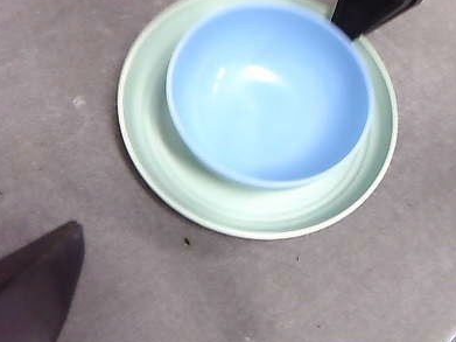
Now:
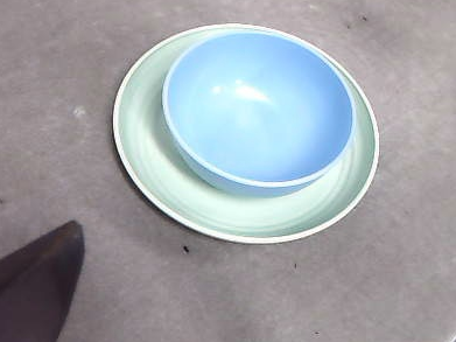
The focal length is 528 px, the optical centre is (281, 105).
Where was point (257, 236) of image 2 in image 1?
[260, 231]
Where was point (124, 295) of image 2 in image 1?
[124, 288]
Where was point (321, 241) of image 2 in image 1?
[323, 233]
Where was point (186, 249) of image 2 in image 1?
[187, 241]
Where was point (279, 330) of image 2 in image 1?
[281, 324]
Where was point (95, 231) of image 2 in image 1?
[95, 223]
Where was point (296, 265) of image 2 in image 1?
[298, 258]
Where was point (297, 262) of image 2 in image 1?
[299, 254]
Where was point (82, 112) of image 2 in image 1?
[81, 102]
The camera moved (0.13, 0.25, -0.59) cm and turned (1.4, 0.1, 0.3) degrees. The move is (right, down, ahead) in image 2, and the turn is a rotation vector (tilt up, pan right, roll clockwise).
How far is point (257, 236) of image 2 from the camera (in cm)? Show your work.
Match in image 1: (260, 231)
Lens distortion: small
With the camera's turn undone = (260, 231) rotated by (-1.4, -0.1, -0.3) degrees = (260, 245)
Shift in y = 245 - 236 = 9 px, too small to triangulate
Depth ~ 35.9 cm
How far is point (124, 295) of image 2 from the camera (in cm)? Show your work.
Match in image 1: (124, 288)
Lens distortion: small
With the camera's turn undone = (124, 288) rotated by (-1.4, -0.1, -0.3) degrees = (123, 304)
Shift in y = 304 - 295 = 9 px, too small to triangulate
Depth ~ 32.7 cm
